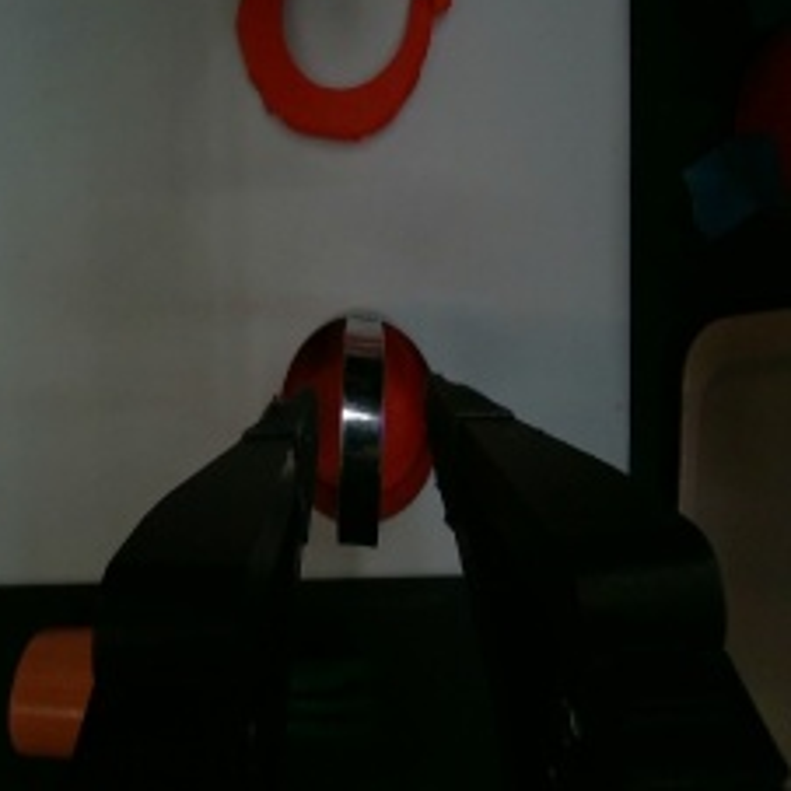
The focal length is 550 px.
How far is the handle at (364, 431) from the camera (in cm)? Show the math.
Real size: about 1.1 cm
Edges: (342, 431), (381, 432)
Size in pixels = sqrt((381 - 342)^2 + (432 - 431)^2) = 39 px
Depth = focal length * real size / size in pixels = 550 * 1.1 / 39 = 15.5 cm
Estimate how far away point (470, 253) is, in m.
0.213
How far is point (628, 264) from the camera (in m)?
0.213
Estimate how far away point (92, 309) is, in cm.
22.0
